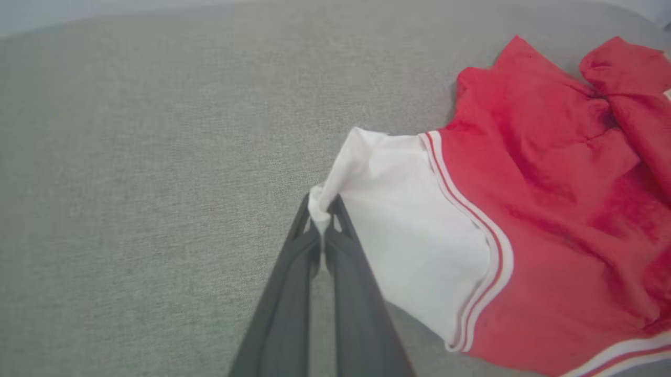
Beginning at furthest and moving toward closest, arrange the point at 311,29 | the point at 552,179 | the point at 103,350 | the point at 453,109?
the point at 311,29, the point at 453,109, the point at 552,179, the point at 103,350

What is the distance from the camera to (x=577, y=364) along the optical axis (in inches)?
5.60

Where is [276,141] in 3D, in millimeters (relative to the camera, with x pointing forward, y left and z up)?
(202, 46, 31)

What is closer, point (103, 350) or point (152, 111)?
point (103, 350)

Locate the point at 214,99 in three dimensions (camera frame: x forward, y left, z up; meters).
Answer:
(0.221, 0.105, 0.072)

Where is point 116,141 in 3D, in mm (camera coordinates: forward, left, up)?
(196, 173, 31)

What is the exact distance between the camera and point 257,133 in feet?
0.67

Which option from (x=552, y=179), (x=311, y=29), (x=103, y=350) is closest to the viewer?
(x=103, y=350)

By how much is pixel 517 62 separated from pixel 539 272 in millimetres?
207

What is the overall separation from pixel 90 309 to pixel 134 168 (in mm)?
97

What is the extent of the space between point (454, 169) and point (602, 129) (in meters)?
0.15

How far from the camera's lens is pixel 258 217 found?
0.573 feet

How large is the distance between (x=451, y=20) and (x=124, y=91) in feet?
1.22

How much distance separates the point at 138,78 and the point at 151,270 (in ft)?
0.60

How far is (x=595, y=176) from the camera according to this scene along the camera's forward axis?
0.18 metres

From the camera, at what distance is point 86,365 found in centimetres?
13.3

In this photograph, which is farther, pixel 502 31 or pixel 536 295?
pixel 502 31

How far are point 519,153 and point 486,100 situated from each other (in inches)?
2.23

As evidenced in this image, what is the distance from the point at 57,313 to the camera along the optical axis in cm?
14.2

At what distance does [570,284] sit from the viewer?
0.15 metres

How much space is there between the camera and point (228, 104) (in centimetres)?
21.8

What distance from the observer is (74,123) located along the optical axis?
0.20 meters

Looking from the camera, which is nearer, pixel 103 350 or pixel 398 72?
pixel 103 350
